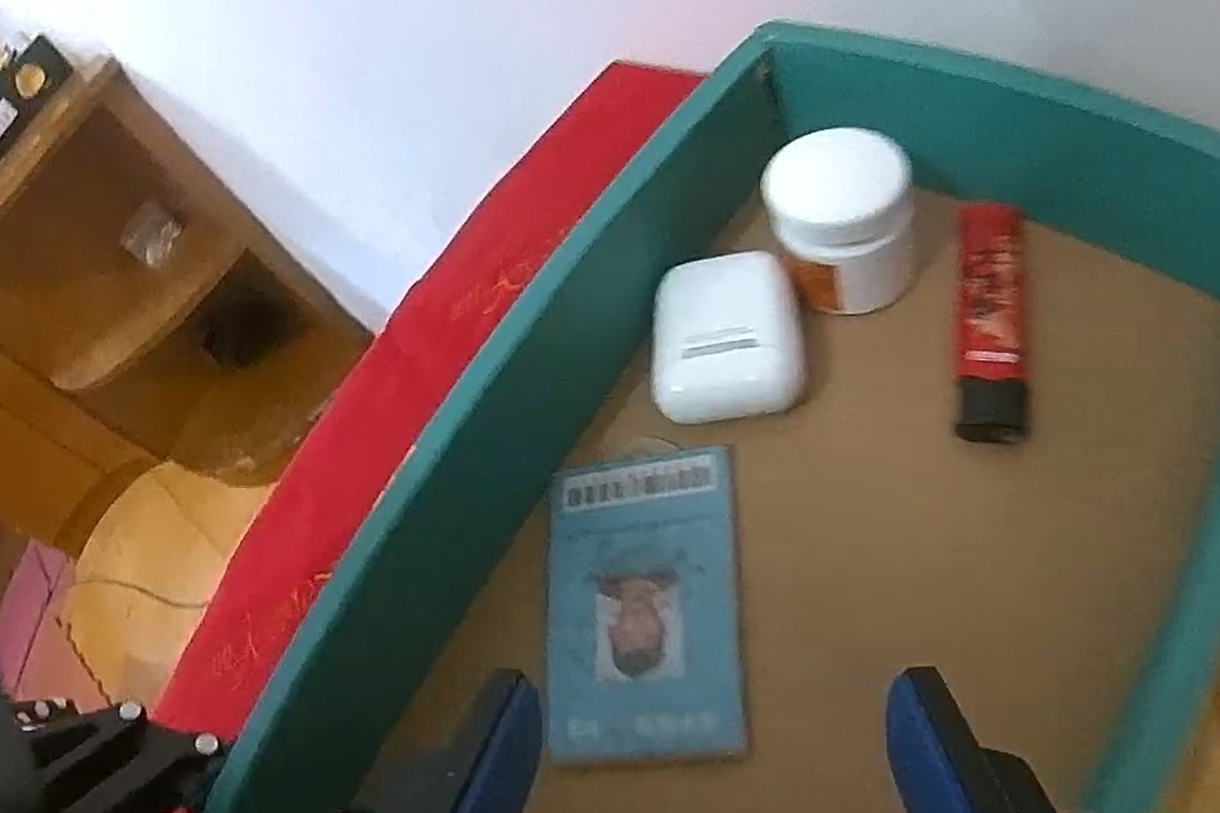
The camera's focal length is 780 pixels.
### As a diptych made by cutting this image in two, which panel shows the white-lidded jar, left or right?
right

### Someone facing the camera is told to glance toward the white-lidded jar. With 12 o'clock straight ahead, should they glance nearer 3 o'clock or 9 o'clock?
9 o'clock

